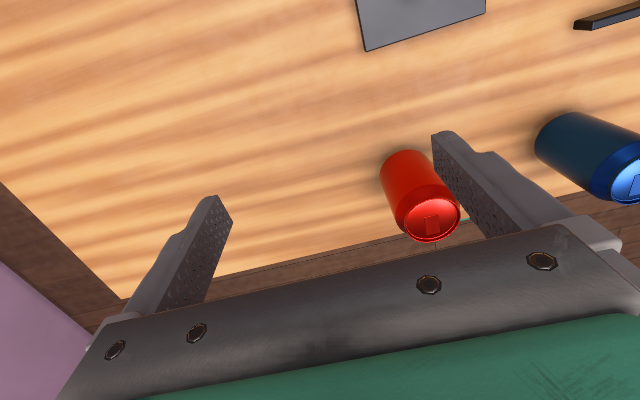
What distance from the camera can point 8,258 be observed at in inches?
58.66

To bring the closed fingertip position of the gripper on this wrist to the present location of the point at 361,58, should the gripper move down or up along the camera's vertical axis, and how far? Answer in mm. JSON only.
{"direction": "up", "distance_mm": 142}

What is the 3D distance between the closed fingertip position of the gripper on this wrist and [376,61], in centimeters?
22.2

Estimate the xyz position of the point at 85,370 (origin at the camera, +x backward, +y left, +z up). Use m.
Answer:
(-0.065, 0.052, -0.038)

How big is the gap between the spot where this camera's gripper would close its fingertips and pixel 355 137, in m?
0.22

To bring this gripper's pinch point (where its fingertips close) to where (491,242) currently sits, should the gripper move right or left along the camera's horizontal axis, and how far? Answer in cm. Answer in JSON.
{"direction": "right", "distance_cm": 3.4}

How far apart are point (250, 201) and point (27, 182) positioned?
0.29 meters

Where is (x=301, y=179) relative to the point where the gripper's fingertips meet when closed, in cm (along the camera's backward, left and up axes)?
(-23.8, 2.7, 1.8)

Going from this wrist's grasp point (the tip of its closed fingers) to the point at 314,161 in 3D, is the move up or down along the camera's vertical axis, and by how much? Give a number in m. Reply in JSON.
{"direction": "up", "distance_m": 0.040}

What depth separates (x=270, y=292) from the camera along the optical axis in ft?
0.22

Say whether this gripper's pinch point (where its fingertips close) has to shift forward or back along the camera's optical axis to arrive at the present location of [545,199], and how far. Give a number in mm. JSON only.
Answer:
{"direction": "back", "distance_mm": 69}

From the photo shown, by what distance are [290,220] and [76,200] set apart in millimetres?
293

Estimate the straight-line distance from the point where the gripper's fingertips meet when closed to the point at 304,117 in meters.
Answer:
0.21

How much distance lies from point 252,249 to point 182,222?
0.11 meters

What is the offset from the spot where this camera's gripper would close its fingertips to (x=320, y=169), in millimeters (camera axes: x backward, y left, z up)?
(-231, 1, 31)

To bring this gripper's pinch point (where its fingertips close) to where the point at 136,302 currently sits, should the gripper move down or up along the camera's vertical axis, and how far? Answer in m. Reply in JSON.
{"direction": "down", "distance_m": 0.044}

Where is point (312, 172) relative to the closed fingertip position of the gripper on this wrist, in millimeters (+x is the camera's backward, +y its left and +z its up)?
(-233, 12, 27)

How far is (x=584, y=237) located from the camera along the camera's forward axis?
0.225 ft

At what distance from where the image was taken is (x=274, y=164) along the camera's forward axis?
14.88 inches

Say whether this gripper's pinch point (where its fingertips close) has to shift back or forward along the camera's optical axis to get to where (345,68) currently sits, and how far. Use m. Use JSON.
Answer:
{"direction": "forward", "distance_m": 0.165}
